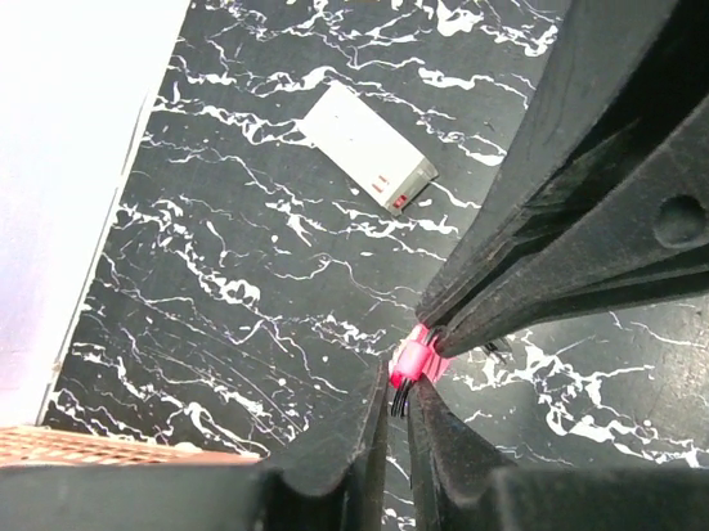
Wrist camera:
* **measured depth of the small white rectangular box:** 43 centimetres
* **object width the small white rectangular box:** 5 centimetres
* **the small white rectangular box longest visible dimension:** 12 centimetres
